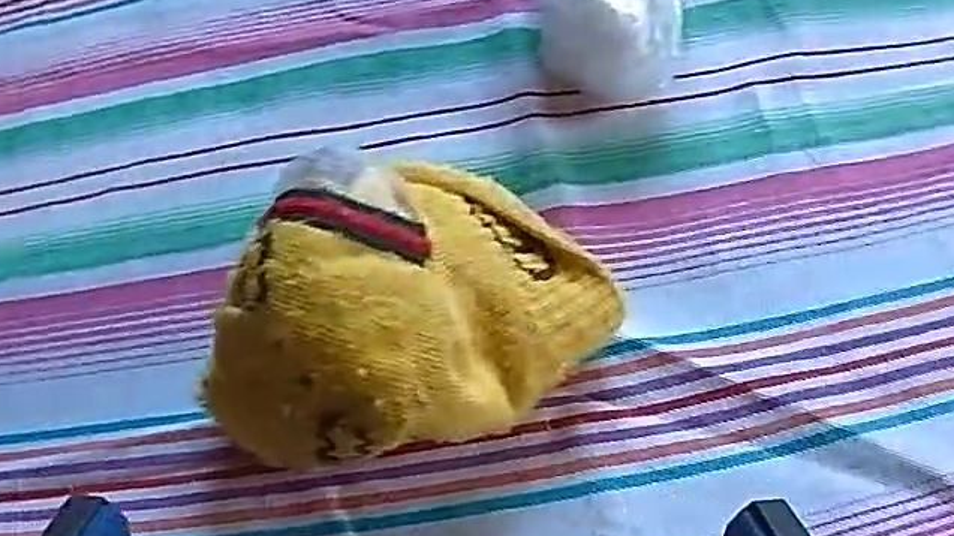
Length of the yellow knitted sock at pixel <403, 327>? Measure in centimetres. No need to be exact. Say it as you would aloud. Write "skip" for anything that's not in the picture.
eight centimetres
